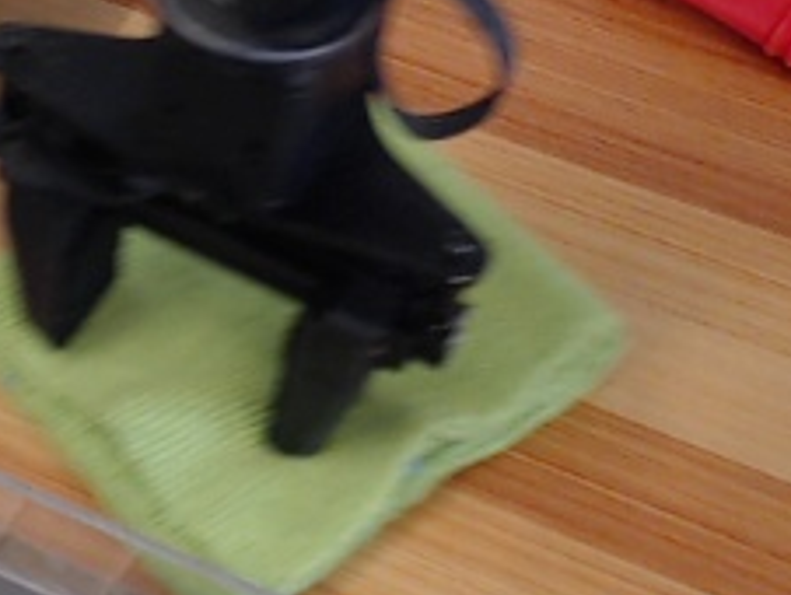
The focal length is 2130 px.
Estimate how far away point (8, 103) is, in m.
0.410
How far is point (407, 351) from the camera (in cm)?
39.9
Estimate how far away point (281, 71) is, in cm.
36.1
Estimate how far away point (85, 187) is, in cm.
41.2
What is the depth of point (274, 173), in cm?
37.8
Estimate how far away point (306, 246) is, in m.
0.405
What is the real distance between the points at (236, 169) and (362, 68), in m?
0.034
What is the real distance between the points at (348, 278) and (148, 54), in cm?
5.7
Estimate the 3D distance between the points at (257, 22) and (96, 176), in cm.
7.1
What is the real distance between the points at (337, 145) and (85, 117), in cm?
4.7
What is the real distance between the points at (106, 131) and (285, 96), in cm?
4.5
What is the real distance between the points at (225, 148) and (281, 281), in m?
0.037
